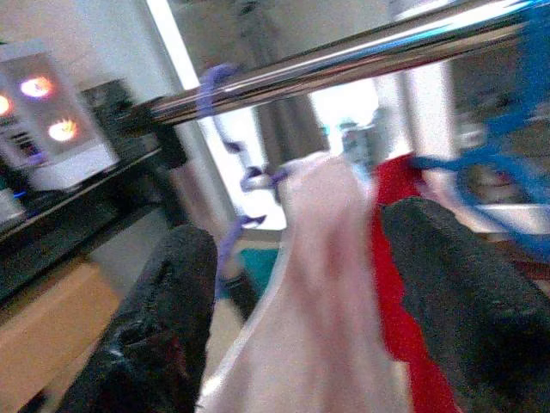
1. How far into the scene is point (9, 137), counting from the camera?
A) 243 cm
B) 375 cm
C) 157 cm
D) 102 cm
D
2. what is distance of point (513, 398) to the camera
A) 9 cm
B) 6 cm
B
3. What is the distance between point (446, 370) and point (9, 137), measured point to point?
A) 73 cm
B) 127 cm
B
4. how far away is point (473, 392) from the camera in this shot
A) 3 cm
B) 2 cm
C) 1 cm
D) 6 cm
D
5. From the camera, how far is point (152, 107)?
A) 28 cm
B) 57 cm
A
6. Has point (405, 61) got more than 40 cm of space between it and the camera?
A) Yes
B) No
B
